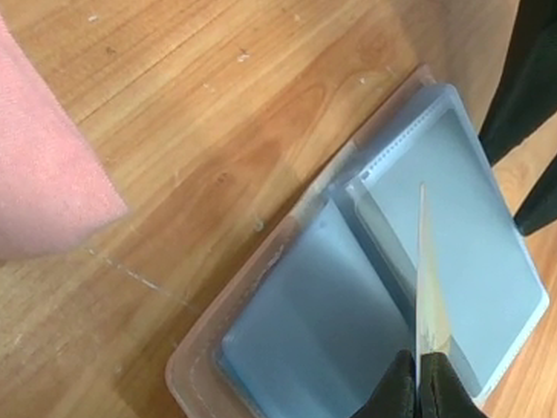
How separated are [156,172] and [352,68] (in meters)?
0.084

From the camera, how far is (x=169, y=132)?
0.549 feet

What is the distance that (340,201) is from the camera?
0.626ft

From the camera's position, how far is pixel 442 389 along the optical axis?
0.107 m

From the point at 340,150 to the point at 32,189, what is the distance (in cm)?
10.1

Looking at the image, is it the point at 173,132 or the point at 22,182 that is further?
the point at 173,132

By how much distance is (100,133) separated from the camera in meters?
0.156

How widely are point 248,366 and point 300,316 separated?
0.86 inches

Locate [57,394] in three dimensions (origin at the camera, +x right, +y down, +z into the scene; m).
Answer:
(-0.043, 0.037, 0.139)

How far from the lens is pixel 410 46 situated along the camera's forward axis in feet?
0.799

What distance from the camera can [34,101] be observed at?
0.440ft

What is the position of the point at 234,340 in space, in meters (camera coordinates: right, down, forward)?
(-0.009, 0.030, 0.151)

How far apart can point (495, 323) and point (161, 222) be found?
0.401ft

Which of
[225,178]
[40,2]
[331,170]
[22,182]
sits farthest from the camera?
[331,170]

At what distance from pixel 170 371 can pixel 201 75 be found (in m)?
0.075

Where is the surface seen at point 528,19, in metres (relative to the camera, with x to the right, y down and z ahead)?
(0.082, -0.063, 0.212)

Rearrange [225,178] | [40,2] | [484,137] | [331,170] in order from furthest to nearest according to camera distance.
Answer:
[484,137], [331,170], [225,178], [40,2]

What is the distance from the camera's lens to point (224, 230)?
174 millimetres

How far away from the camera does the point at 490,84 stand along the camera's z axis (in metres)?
0.282

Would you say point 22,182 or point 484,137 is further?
point 484,137

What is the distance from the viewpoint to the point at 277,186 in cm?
18.8

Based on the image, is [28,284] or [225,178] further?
[225,178]
